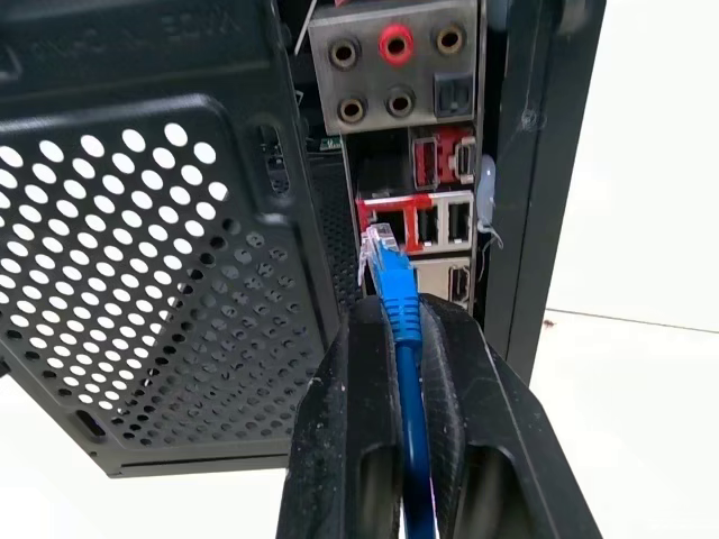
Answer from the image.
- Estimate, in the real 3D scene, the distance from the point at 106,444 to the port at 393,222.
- 15.5 cm
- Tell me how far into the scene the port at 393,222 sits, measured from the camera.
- 12.6 cm
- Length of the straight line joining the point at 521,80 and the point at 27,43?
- 10.7 cm
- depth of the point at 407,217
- 12.4 cm
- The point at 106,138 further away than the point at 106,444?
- no
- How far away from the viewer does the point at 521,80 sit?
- 10.0 cm
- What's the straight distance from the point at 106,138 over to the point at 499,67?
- 9.4 cm
